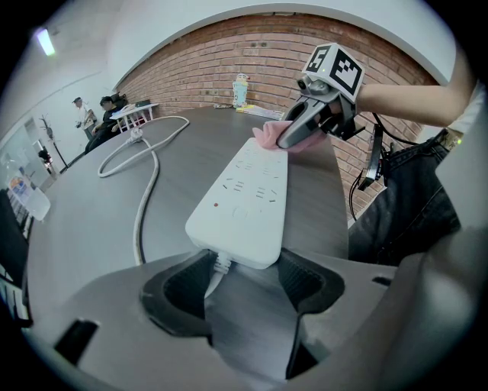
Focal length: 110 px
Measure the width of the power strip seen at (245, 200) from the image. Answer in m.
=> 0.083 metres
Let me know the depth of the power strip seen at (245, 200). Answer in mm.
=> 117 millimetres
